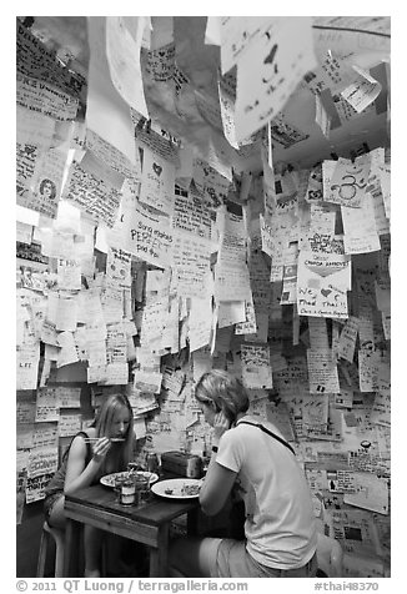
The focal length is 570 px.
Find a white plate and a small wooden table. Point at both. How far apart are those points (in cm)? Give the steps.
White plate: pixel (125, 474), depth ~ 264.9 cm
Small wooden table: pixel (125, 523), depth ~ 216.9 cm
Gap in the image plane ~ 7.5 cm
Depth gap = 264.9 - 216.9 = 48.0 cm
Straight-line distance = sqrt(gap in the image plane**2 + depth gap**2) = sqrt(7.5**2 + 48.0**2) = 48.6 cm
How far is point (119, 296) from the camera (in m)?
3.363
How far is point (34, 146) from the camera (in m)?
1.854
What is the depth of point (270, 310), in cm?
296.5
